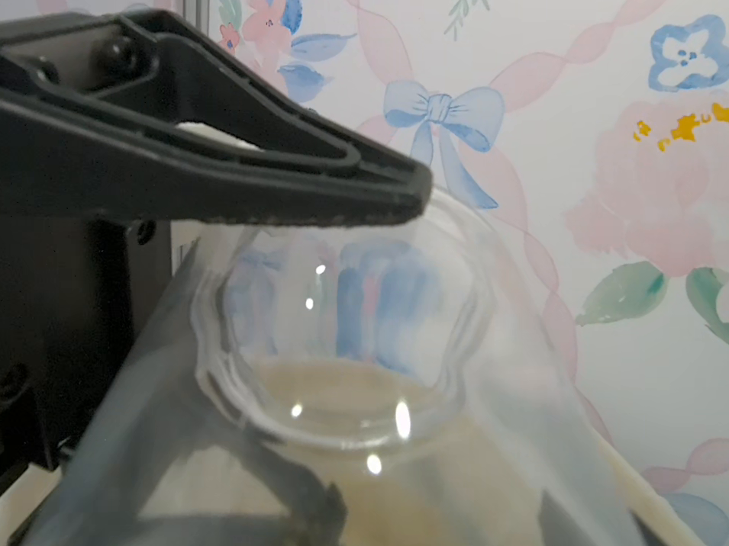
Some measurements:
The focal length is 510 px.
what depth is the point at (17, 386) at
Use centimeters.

The depth is 10.8 centimeters.

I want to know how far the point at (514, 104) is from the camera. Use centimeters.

Its depth is about 51.3 centimeters.

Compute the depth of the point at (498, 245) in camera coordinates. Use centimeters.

The point at (498, 245) sits about 54.9 centimeters away.

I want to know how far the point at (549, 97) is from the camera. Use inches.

Estimated at 19.4 inches.

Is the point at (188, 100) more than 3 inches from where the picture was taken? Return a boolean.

True

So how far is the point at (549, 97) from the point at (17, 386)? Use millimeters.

I get 495 millimeters.

